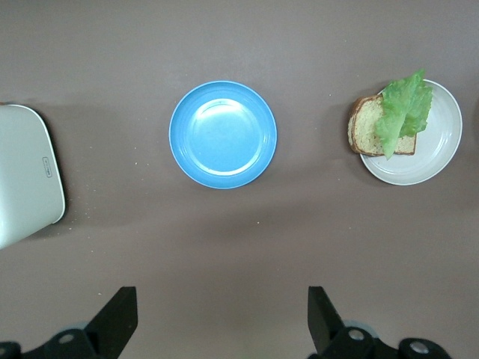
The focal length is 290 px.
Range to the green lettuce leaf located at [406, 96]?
about 49.4 cm
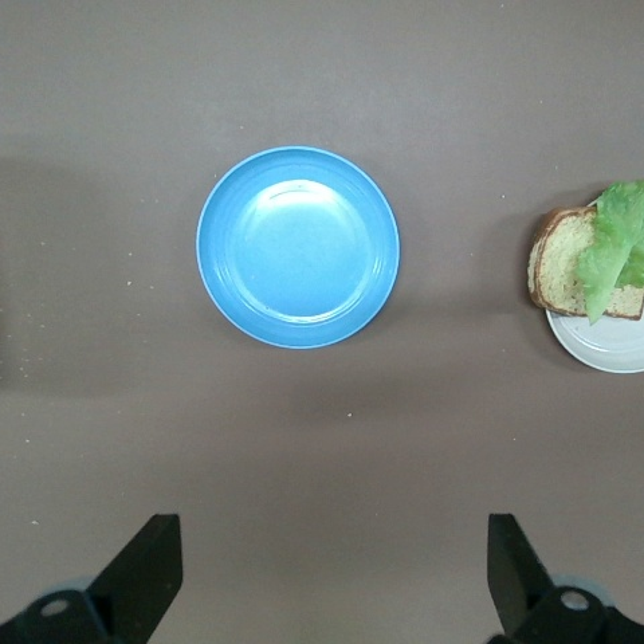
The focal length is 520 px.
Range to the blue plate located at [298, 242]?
about 52.7 cm
